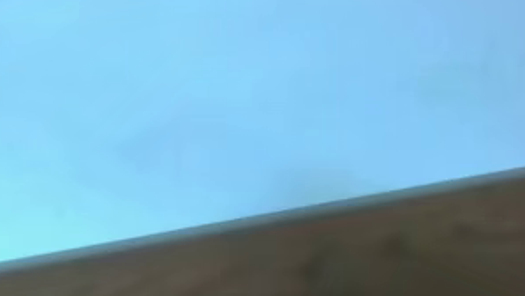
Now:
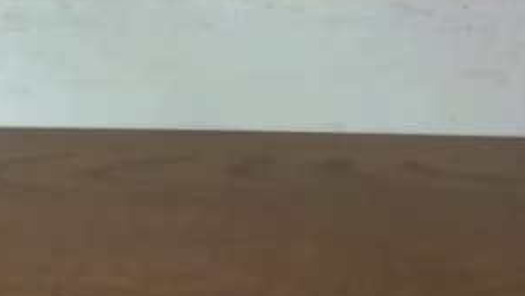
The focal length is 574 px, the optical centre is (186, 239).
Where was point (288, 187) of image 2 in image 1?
[356, 284]
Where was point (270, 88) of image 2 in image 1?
[320, 177]
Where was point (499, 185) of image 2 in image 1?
out of view
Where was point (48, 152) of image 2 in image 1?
[142, 275]
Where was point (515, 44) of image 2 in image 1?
out of view
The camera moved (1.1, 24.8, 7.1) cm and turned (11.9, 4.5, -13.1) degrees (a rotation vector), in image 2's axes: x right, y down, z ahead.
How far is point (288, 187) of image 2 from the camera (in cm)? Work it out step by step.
Match in image 1: (356, 284)
Lens distortion: small
With the camera's turn undone = (356, 284) rotated by (-11.9, -4.5, 13.1) degrees = (286, 439)
Disparity in y = 439 - 187 = 252 px
Pixels from centre = 439 - 239 = 200 px
Depth = (focal length * move down - pixels from centre * move ahead) / disparity = (574 * 24.8 - 200 * 7.1) / 252 = (14235.2 - 1420) / 252 = 12815.2 / 252 = 50.9 cm
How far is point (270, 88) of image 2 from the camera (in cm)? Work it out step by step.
Match in image 1: (320, 177)
Lens distortion: small
With the camera's turn undone = (320, 177) rotated by (-11.9, -4.5, 13.1) degrees = (271, 322)
Disparity in y = 322 - 88 = 234 px
Pixels from centre = 322 - 239 = 83 px
Depth = (focal length * move down - pixels from centre * move ahead) / disparity = (574 * 24.8 - 83 * 7.1) / 234 = (14235.2 - 589.3) / 234 = 13645.9 / 234 = 58.3 cm
